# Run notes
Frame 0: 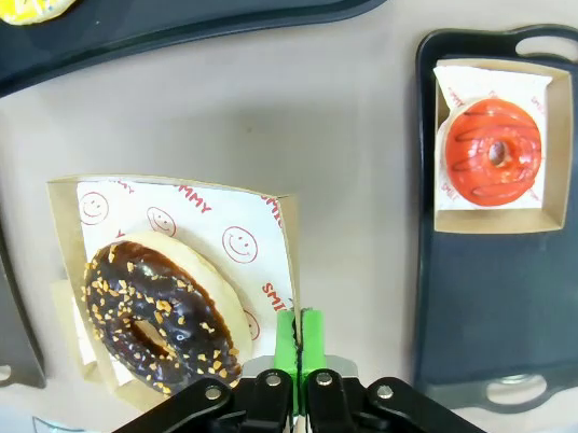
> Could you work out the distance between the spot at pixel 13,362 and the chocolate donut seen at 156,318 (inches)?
approx. 21 in
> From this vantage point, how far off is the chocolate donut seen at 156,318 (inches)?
approx. 6 in
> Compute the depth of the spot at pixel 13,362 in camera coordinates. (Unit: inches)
approx. 19 in
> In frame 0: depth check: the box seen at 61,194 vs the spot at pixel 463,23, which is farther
the spot at pixel 463,23
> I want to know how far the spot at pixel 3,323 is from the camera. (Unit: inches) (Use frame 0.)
approx. 18 in
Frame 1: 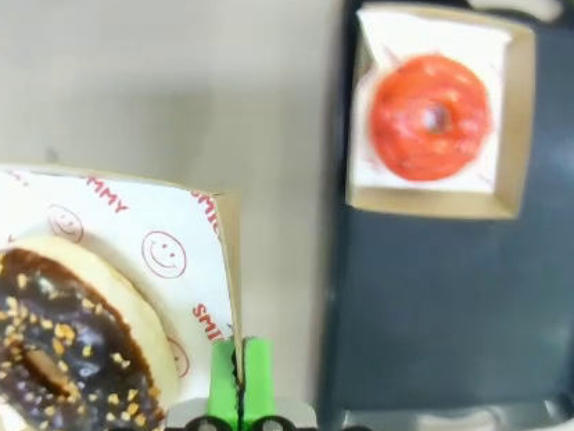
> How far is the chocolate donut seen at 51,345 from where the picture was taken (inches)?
approx. 6 in
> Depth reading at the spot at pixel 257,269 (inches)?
approx. 16 in
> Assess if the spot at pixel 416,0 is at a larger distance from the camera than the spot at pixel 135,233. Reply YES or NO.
YES
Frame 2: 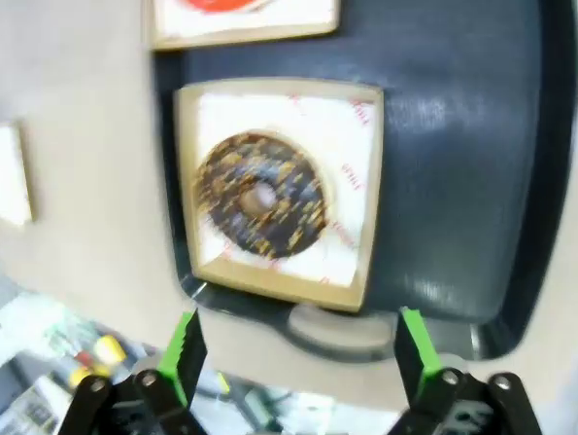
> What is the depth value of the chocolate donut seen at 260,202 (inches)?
approx. 9 in
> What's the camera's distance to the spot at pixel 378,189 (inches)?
approx. 9 in
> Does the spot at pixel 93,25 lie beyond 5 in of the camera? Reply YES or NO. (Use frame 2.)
YES
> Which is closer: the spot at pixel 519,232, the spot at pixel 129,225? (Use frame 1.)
the spot at pixel 129,225
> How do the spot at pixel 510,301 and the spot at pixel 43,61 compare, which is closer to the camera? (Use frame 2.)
the spot at pixel 510,301
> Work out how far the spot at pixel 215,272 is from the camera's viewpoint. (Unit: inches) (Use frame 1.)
approx. 6 in
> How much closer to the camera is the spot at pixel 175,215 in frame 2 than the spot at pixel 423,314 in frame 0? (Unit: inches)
4 in
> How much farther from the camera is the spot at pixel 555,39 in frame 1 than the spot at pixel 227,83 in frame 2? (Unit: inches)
6 in
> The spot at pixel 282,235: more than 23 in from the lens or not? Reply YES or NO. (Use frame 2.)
NO
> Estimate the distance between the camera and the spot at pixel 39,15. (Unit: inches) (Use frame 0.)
approx. 12 in
